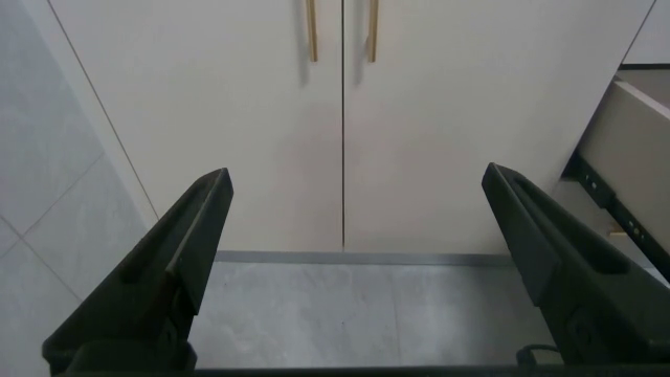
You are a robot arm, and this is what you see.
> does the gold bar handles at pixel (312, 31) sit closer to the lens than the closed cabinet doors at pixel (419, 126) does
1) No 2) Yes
2) Yes
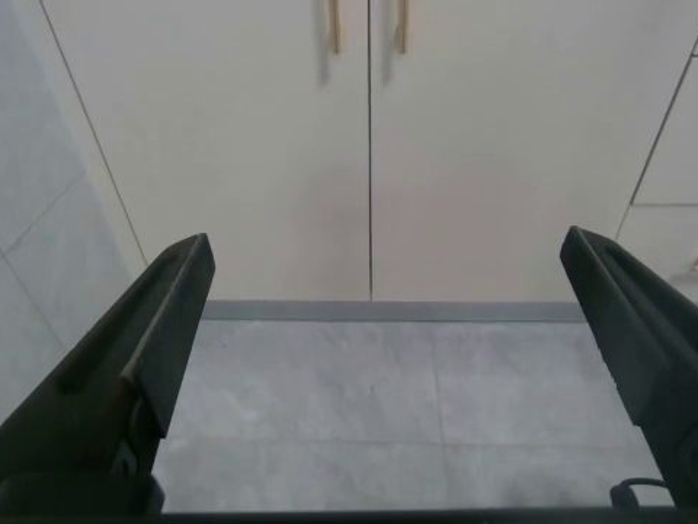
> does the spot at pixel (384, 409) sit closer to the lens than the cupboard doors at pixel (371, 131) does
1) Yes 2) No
2) No
